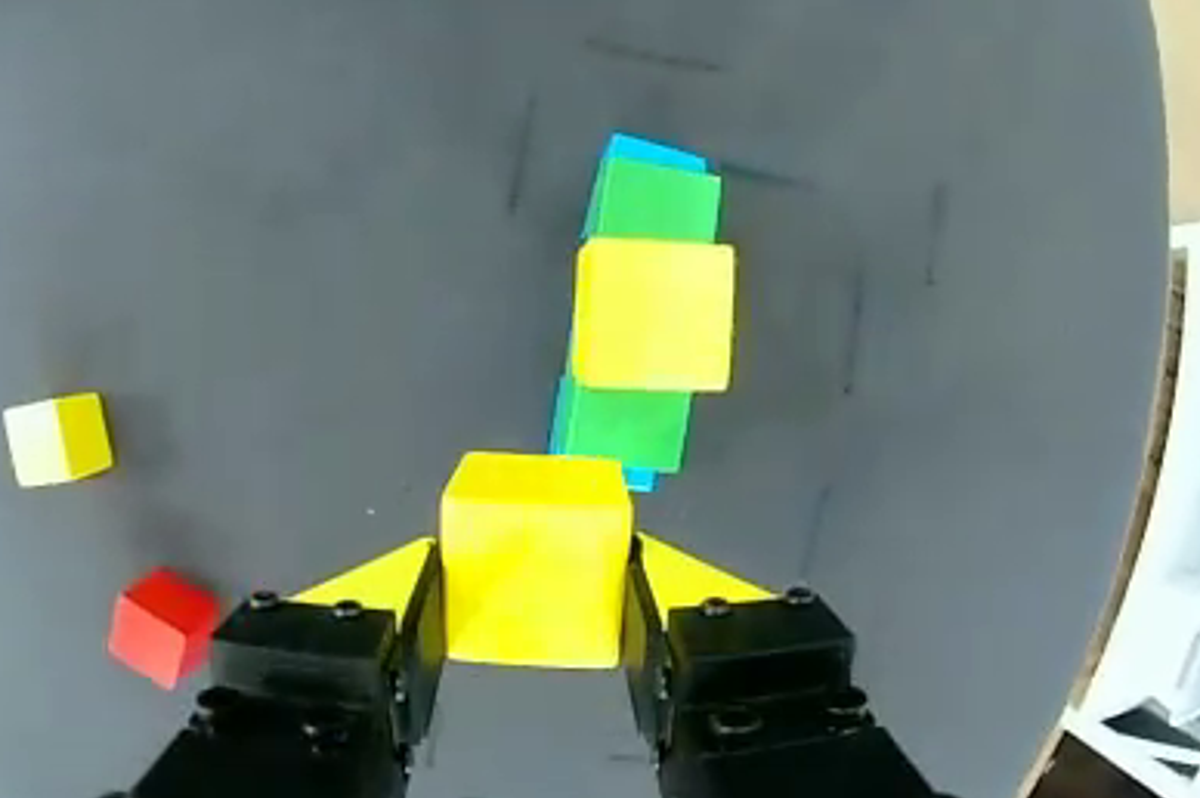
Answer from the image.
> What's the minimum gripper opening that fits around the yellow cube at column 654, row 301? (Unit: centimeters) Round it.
Around 3 cm, I'd say.
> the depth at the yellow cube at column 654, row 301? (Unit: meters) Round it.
Around 0.13 m.
